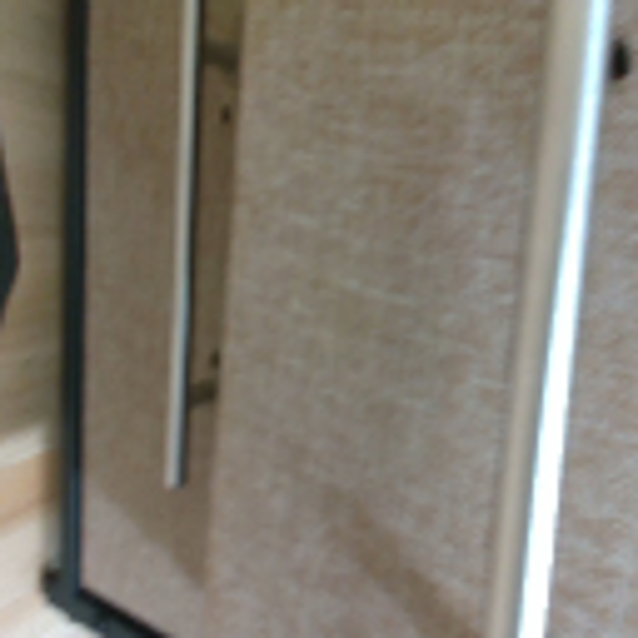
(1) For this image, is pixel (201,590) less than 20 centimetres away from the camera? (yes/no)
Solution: No
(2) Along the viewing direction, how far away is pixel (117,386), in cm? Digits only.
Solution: 41.4
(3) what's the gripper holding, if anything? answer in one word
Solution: nothing
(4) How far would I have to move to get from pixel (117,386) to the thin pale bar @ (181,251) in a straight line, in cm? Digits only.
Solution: 9.3
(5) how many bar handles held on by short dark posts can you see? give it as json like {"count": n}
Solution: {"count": 1}
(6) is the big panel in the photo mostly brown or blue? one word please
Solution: brown
